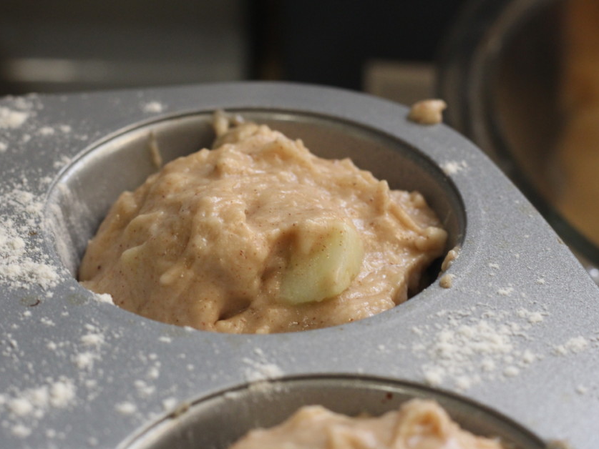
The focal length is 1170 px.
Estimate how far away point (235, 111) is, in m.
0.23
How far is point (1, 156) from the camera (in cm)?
21.7
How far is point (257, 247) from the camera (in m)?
0.19
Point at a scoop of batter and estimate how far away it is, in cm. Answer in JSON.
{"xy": [262, 240], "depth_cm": 18.9}
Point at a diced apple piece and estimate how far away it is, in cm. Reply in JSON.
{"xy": [321, 261], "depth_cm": 18.9}
